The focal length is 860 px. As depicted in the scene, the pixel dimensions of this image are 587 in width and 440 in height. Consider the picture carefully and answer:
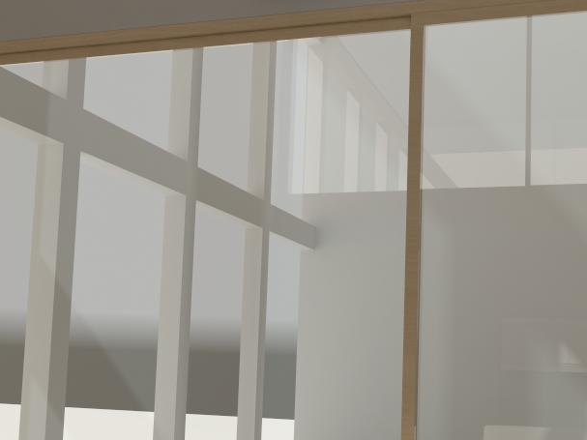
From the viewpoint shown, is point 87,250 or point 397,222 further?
point 87,250

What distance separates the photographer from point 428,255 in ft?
10.4

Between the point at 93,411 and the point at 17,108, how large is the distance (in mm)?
1407

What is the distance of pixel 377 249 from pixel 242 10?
1.16 meters

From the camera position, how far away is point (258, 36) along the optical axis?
11.8ft

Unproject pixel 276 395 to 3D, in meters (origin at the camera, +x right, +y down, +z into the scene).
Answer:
(-0.07, 0.68, 3.31)

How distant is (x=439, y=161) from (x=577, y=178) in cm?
50

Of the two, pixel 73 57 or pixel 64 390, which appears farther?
pixel 73 57

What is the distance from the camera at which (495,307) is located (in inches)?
120

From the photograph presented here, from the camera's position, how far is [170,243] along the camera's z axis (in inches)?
141

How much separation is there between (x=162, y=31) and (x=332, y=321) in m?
1.45

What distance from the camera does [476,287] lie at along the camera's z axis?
3094mm

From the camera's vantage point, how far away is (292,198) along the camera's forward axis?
135 inches

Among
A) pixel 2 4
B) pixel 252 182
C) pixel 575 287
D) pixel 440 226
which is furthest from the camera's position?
pixel 2 4

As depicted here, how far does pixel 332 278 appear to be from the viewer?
3311 mm

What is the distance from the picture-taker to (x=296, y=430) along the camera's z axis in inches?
128

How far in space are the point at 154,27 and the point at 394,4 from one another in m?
1.04

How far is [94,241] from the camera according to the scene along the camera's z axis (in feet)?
12.1

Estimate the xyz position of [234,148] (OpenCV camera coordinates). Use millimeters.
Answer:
(-240, -291, 3544)

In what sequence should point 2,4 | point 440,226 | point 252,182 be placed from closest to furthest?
point 440,226
point 252,182
point 2,4

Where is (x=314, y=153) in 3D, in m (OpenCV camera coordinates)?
(0.09, -0.26, 3.42)

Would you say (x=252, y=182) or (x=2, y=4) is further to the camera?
(x=2, y=4)

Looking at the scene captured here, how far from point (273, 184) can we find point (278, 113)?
289 mm
